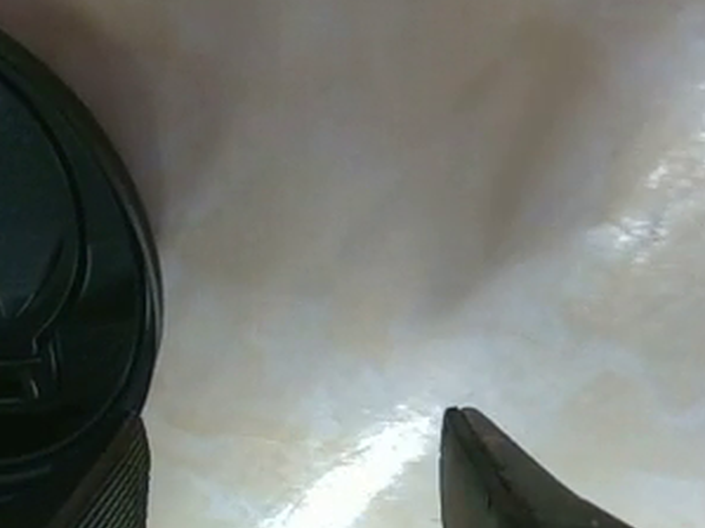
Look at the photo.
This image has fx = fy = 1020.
**Question:** Give me the depth of the point at 425,416. I need it in cm.
**Answer:** 17.7 centimetres.

**Question:** Give the depth of the point at 114,135 relative to the camera. I need it in cm.
**Answer:** 15.5 centimetres.

**Question:** For this image, determine the depth of the point at 173,430. I need it in cm.
**Answer:** 18.9 centimetres.

